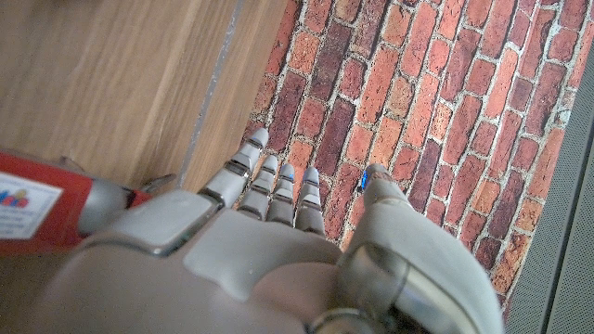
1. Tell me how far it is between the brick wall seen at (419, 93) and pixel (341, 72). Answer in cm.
About 22.0 cm apart.
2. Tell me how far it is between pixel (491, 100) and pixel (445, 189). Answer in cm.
About 26.4 cm apart.
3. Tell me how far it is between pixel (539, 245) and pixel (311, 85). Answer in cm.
About 79.9 cm apart.
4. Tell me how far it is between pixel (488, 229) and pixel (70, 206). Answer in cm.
About 84.9 cm apart.
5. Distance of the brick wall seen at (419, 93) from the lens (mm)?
Depth: 557 mm.
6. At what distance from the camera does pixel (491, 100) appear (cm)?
It's roughly 58.1 cm from the lens.
